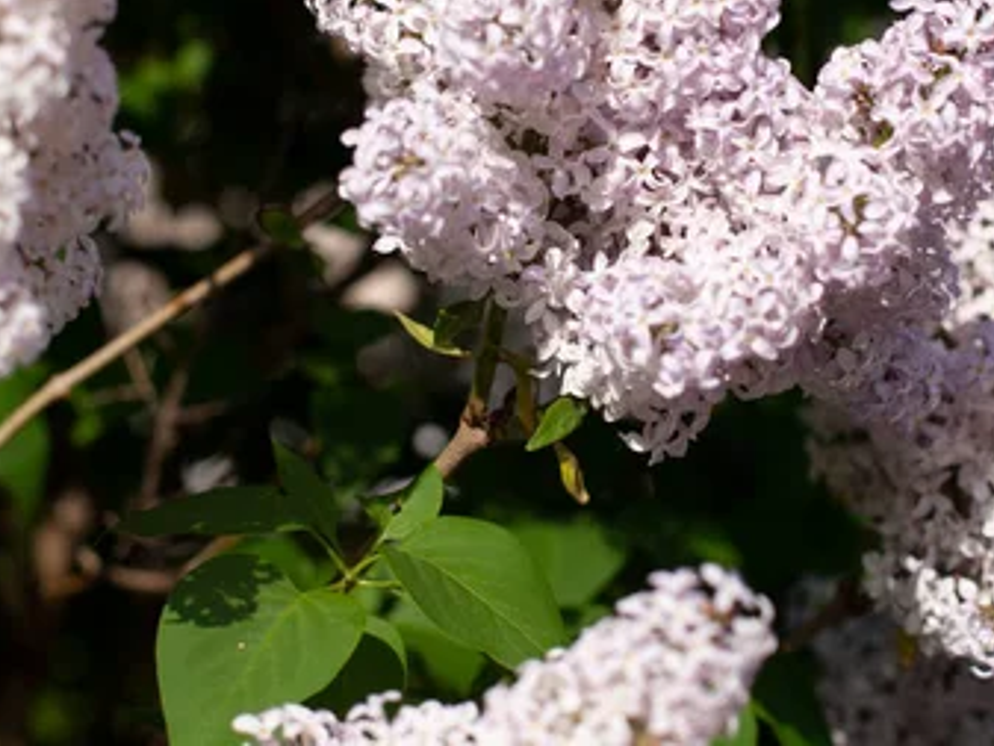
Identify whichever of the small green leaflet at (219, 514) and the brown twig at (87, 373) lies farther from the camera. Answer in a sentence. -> The brown twig is the farther one.
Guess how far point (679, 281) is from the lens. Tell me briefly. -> 53.6 cm, roughly.
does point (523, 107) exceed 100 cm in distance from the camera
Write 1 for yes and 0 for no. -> 0
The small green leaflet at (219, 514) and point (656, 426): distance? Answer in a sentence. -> The distance is about 8.7 cm.
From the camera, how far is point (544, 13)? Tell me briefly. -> Approximately 53.4 cm.
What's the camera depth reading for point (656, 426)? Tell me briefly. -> Roughly 55.8 cm.
